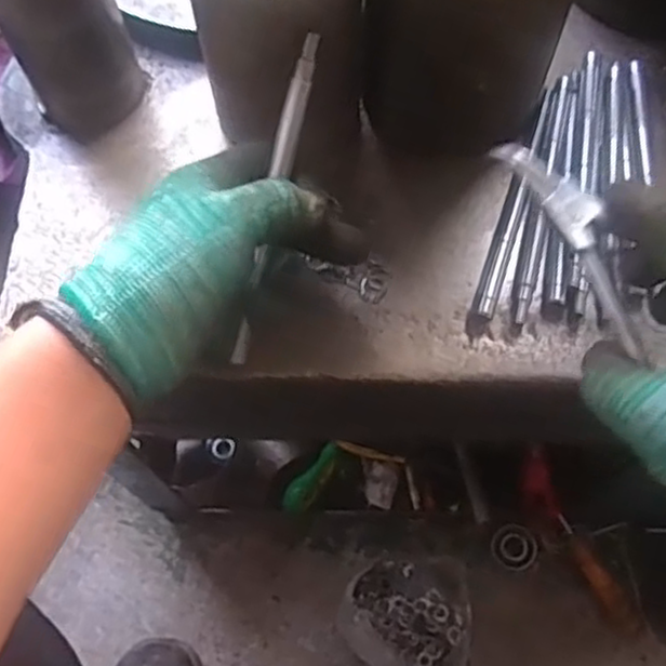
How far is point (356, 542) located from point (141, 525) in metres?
0.229

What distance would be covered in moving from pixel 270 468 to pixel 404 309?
15.27 inches

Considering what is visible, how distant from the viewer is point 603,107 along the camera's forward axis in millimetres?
465

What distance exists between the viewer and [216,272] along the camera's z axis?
33.1cm

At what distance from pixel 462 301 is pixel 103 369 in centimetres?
20.5

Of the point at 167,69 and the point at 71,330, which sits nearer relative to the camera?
the point at 71,330

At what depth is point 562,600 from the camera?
2.572 feet

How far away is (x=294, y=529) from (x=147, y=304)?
544 mm

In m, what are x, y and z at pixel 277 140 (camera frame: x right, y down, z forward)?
(-0.027, -0.094, 0.377)

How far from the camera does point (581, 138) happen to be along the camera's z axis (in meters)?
0.457

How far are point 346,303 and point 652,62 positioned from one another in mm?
262

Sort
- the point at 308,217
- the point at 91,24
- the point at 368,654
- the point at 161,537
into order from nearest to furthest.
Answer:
the point at 308,217, the point at 91,24, the point at 368,654, the point at 161,537

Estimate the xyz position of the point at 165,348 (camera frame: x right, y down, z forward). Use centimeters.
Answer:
(-7.1, 0.7, 33.2)

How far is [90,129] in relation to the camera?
482 millimetres

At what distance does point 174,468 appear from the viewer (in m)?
0.820

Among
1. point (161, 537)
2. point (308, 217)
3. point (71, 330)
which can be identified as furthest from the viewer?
point (161, 537)

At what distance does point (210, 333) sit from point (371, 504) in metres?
0.503

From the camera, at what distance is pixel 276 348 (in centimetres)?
42.6

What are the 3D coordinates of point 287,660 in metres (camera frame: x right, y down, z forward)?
(-0.046, 0.333, 0.774)

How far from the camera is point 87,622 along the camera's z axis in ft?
2.550

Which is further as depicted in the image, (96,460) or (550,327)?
(550,327)

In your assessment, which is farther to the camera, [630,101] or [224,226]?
[630,101]

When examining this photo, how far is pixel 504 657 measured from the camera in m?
0.766
